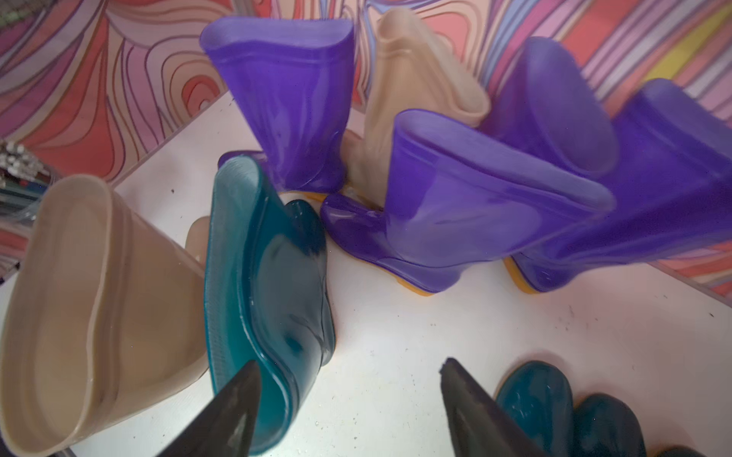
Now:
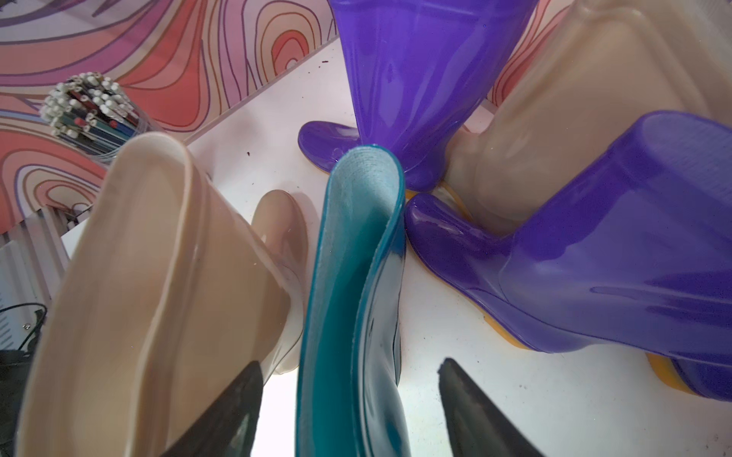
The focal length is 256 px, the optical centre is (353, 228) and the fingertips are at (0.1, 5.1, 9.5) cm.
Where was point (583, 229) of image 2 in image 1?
[419, 192]
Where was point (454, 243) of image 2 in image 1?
[358, 226]
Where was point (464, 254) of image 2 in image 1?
[367, 232]
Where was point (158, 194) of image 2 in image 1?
[84, 222]
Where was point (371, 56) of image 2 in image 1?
[254, 97]
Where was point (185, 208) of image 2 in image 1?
[110, 228]
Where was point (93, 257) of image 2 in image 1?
[36, 275]
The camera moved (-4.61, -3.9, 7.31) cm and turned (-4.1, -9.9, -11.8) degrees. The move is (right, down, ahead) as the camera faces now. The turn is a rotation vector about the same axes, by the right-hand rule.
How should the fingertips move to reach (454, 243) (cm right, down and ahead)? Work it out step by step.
In image 1: (358, 226)
Lens distortion: small
Without the rotation = (358, 226) rotated by (4.1, 9.9, 11.8) degrees = (405, 213)
Disparity in x = 405 - 454 = -49 px
Pixels from centre = 405 - 353 = 52 px
Depth = (focal length * move right - pixels from centre * move ahead) / disparity = (256 * (-4.61) - 52 * 7.31) / (-49) = (-1180.16 - 380.12) / (-49) = -1560.28 / (-49) = 31.8 cm
Right of the camera = (x - centre x) * depth / focal length = (454 - 353) * 31.8 / 256 = 12.5 cm
Down from the camera = (y - centre y) * depth / focal length = (243 - 228) * 31.8 / 256 = 1.9 cm
From the fingertips = (right, down, depth) - fingertips = (12.5, 1.9, 31.8) - (0.1, 5.1, 9.5) = (12.4, -3.2, 22.3) cm
Would closing now pinch that exact spot? no
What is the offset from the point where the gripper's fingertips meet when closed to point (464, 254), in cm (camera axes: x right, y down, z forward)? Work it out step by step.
In image 1: (367, 232)
Lens distortion: small
Without the rotation = (367, 232) rotated by (4.1, 9.9, 11.8) degrees = (413, 221)
Disparity in x = 413 - 464 = -51 px
Pixels from centre = 413 - 353 = 60 px
Depth = (focal length * move right - pixels from centre * move ahead) / disparity = (256 * (-4.61) - 60 * 7.31) / (-51) = (-1180.16 - 438.6) / (-51) = -1618.76 / (-51) = 31.7 cm
Right of the camera ~ 13.8 cm
Down from the camera ~ 3.0 cm
From the fingertips = (right, down, depth) - fingertips = (13.8, 3.0, 31.7) - (0.1, 5.1, 9.5) = (13.7, -2.1, 22.2) cm
Would closing now pinch that exact spot? no
